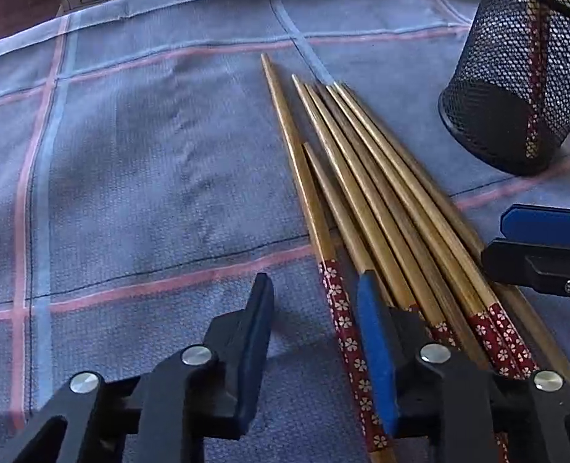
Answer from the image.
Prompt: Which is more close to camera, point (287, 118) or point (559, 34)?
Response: point (559, 34)

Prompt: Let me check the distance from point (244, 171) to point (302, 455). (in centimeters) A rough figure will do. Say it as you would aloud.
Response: twelve centimetres

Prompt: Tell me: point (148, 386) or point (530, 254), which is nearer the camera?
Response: point (148, 386)

